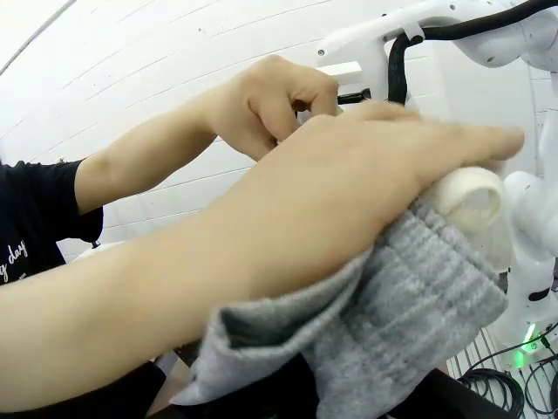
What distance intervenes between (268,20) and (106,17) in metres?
1.074

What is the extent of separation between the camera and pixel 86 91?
176.0 cm

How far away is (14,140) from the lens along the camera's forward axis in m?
2.015

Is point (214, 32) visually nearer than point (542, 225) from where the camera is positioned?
No

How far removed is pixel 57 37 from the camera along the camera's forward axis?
1.605 m

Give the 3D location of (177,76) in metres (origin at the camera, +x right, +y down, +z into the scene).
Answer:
(-0.581, -0.791, 1.645)

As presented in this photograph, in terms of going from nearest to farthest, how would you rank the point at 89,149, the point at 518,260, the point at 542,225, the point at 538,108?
the point at 542,225 → the point at 518,260 → the point at 538,108 → the point at 89,149

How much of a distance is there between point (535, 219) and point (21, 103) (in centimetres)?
309.5

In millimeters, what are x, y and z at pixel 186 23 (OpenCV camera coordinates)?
(-520, -1077, 1511)

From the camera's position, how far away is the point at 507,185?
0.554 meters

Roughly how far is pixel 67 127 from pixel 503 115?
2.808m

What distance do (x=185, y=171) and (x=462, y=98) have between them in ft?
5.351

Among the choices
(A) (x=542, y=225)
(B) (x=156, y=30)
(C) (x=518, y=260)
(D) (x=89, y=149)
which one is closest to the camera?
(A) (x=542, y=225)

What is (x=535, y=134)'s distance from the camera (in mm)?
1305

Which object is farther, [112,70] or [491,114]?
[112,70]

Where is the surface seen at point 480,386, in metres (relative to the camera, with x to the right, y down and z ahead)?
(0.437, 0.372, 0.505)

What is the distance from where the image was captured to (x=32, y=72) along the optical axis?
5.685 feet

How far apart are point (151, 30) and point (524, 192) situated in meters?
1.935

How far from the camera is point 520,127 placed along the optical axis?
4.322 feet

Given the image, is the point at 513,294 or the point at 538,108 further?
the point at 538,108

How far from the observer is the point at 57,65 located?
170.0 cm

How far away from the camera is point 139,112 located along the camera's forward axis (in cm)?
176.4

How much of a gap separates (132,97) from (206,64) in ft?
1.762
